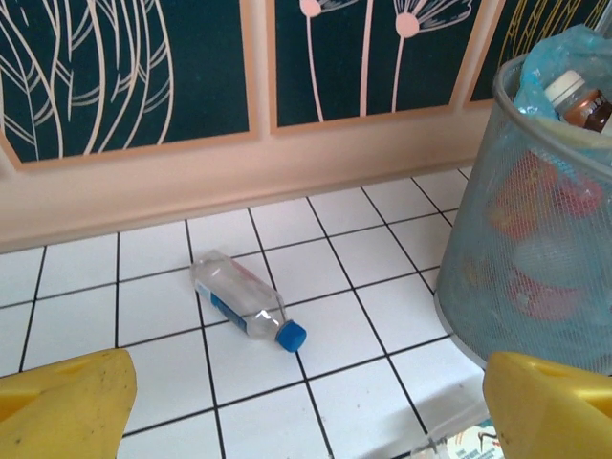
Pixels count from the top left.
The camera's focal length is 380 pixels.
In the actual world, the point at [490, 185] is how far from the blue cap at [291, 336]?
Around 25.0 cm
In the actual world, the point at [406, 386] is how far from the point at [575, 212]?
Around 24.6 cm
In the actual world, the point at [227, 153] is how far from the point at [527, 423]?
Around 55.5 cm
